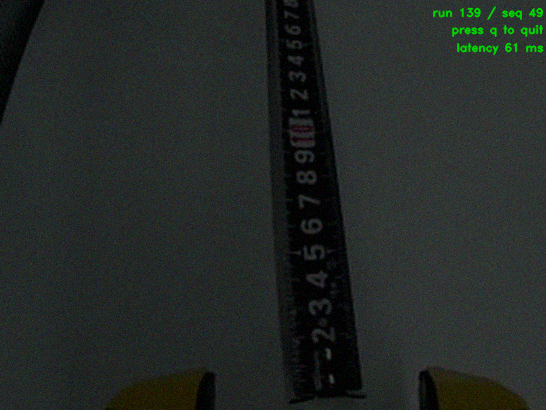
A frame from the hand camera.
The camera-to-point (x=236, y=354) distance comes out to one hundred fifty-seven millimetres.
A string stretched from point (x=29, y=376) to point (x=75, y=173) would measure one hundred one millimetres.
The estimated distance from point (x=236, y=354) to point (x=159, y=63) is one hundred forty-nine millimetres.
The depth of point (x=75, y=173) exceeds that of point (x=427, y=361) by fifty-four millimetres.
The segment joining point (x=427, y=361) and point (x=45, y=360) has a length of one hundred sixty-two millimetres.
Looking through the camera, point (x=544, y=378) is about one hundred thirty-two millimetres away.
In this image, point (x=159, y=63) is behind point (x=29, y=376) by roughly forty-seven millimetres.
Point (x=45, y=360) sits one hundred sixty-seven millimetres from the camera.
